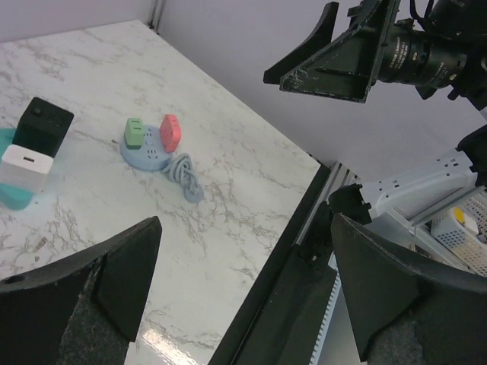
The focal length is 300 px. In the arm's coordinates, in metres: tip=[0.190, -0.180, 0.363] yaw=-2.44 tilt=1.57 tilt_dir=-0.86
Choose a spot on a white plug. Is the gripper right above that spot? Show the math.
White plug: at (24, 167)
Where the gripper would land: (134, 351)
Error right in the image ≈ -0.202 m
Error up in the image ≈ 0.187 m
Image right, in the arm's axes = (cos(yaw), sin(yaw)) = (cos(-2.44), sin(-2.44)) = (-0.764, -0.645)
Image up, in the arm's axes = (-sin(yaw), cos(yaw)) = (0.645, -0.764)
Move = error right · image right + error up · image up = -0.202 · (-0.764, -0.645) + 0.187 · (0.645, -0.764) = (0.275, -0.013) m
New position = tip + move = (0.190, -0.180) + (0.275, -0.013) = (0.465, -0.193) m
Length of the move = √(0.275² + (-0.013)²) = 0.275 m
Lined up (within 0.02 m)? 0.275 ≥ 0.02, so no
